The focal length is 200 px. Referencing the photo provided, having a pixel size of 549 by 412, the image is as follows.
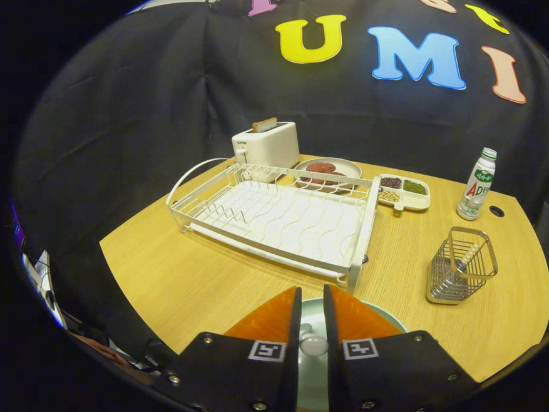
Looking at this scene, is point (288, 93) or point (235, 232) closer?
point (235, 232)

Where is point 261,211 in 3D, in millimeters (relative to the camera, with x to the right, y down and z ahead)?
(-30, 15, 460)

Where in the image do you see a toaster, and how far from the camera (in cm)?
(266, 144), 52.0 cm

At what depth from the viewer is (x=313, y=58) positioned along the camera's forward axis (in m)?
0.586

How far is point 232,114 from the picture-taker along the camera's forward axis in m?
0.924

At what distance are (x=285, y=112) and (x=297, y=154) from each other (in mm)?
288

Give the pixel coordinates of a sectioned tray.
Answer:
(405,193)

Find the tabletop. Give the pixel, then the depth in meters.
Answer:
[189, 280], 0.321 meters

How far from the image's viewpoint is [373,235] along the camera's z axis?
35.5cm

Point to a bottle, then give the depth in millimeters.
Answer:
(477, 183), 273 millimeters

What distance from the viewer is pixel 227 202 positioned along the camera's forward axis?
51.0 cm

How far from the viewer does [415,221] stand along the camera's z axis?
1.203 ft

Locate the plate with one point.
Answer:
[312, 314]

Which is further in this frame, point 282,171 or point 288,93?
point 288,93

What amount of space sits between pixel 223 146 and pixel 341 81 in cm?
70.6

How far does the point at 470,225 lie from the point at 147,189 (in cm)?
119.8

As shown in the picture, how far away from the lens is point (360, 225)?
14.26 inches

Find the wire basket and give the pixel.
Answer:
[462,274]

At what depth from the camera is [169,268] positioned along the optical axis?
1.155 ft

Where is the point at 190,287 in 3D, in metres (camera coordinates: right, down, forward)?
(-0.151, 0.156, 0.307)

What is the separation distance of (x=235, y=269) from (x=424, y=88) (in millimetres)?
821

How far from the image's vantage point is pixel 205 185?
486 millimetres

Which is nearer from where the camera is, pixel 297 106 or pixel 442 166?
pixel 442 166
